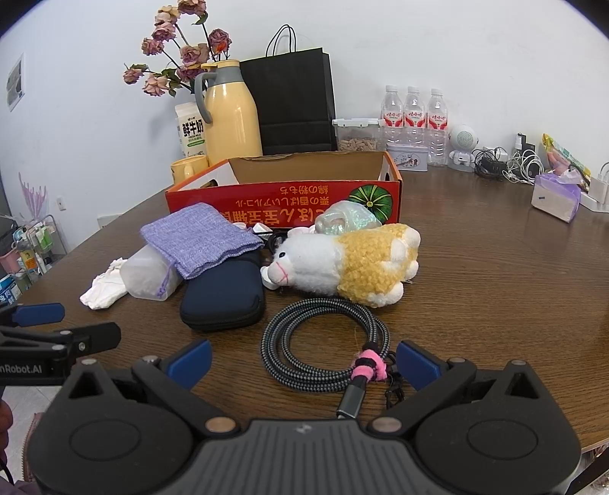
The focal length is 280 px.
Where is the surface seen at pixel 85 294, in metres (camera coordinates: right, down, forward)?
(-0.274, 0.025, 0.276)

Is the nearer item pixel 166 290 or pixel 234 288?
pixel 234 288

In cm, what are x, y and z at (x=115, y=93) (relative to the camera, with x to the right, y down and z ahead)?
(-78.9, -75.8, 79.5)

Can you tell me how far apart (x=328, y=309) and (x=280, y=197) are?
0.177 metres

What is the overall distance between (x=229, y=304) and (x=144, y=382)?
15.4 centimetres

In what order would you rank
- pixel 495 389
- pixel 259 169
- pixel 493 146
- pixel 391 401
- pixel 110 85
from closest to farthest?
1. pixel 495 389
2. pixel 391 401
3. pixel 259 169
4. pixel 493 146
5. pixel 110 85

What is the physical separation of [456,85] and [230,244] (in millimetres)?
779

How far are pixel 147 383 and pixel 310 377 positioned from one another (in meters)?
0.120

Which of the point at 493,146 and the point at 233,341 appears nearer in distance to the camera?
the point at 233,341

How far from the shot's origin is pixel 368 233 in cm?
21.8

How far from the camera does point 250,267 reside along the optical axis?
0.863 ft

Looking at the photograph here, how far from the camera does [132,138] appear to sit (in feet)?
2.965

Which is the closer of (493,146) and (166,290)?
(166,290)

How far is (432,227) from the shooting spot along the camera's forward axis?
1.196 ft

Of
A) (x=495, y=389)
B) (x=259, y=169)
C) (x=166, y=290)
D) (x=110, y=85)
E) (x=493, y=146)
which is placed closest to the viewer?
(x=495, y=389)

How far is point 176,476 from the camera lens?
0.038 meters

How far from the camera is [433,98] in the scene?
611 mm

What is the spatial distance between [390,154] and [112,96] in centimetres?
113.1

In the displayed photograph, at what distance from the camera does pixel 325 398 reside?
172mm

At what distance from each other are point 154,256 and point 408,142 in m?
0.689

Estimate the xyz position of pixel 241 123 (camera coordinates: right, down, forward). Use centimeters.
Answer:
(-14.9, -35.4, 58.6)

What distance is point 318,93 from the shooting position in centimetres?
60.8

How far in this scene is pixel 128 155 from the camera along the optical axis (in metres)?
0.950
